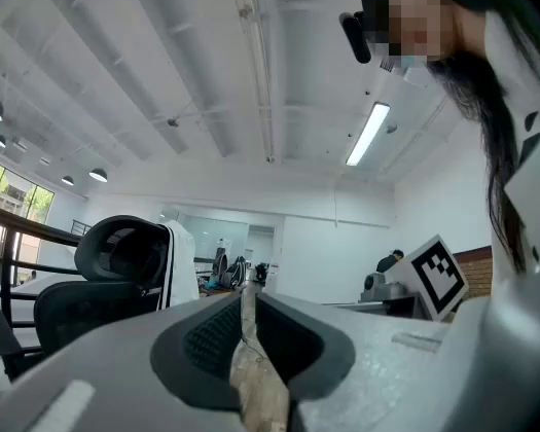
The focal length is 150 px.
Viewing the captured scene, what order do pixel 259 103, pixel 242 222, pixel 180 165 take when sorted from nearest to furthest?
pixel 259 103 → pixel 180 165 → pixel 242 222

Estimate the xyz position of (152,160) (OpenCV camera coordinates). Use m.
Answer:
(-3.428, -1.669, 3.680)

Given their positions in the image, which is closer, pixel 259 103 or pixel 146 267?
pixel 146 267

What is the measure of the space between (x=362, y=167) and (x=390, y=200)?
38.93 inches

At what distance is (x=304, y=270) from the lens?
2.84 meters

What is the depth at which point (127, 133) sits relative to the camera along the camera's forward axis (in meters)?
2.64

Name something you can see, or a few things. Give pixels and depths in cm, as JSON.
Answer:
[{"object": "clothing", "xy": [184, 259], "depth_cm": 37.8}, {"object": "chair", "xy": [107, 271], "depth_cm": 22.7}]

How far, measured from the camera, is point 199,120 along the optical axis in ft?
8.30

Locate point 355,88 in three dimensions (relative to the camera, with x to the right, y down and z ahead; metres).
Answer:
(1.205, -1.699, 1.659)

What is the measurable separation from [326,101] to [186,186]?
132.91 inches

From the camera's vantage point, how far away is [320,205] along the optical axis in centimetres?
307.2

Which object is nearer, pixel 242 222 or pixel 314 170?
pixel 314 170

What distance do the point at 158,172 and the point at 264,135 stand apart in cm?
317.3

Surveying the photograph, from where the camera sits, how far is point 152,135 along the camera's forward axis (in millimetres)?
2867

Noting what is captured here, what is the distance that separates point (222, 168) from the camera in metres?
3.46

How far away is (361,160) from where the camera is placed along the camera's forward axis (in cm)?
283.5

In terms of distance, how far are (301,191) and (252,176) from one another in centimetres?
111.4

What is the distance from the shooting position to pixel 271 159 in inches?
129.17
